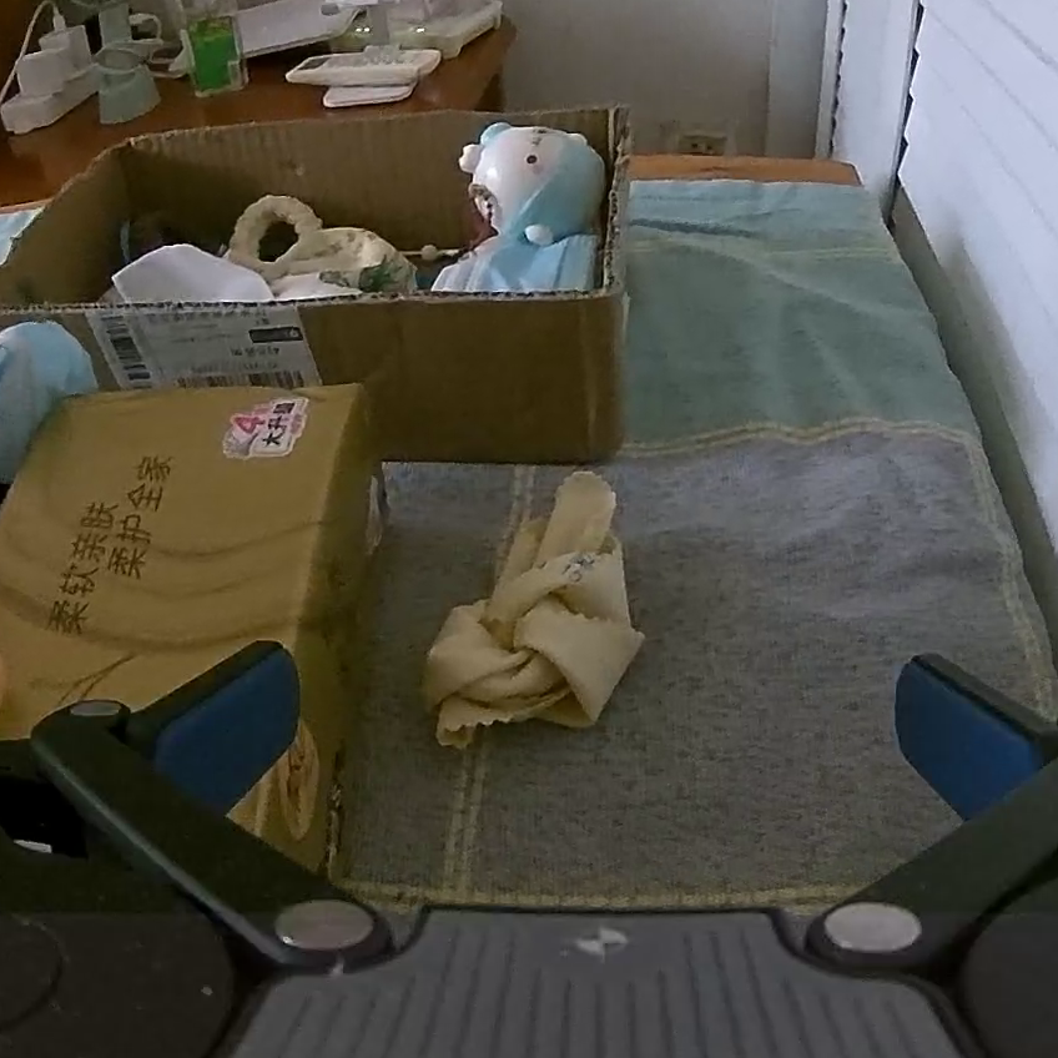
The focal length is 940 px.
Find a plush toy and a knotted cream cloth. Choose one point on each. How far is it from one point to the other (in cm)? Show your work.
Plush toy: at (539, 180), depth: about 32.2 cm
Knotted cream cloth: at (553, 641), depth: about 21.2 cm
Offset in the image plane: about 14.0 cm
Depth offset = 32.2 - 21.2 = 11.0 cm
Total distance = sqrt(offset in the image plane^2 + depth offset^2) = sqrt(14.0^2 + 11.0^2) = 17.8 cm
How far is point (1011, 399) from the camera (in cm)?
31.5
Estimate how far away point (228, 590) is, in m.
0.182
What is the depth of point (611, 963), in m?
0.053
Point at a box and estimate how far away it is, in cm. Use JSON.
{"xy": [469, 377], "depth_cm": 27.0}
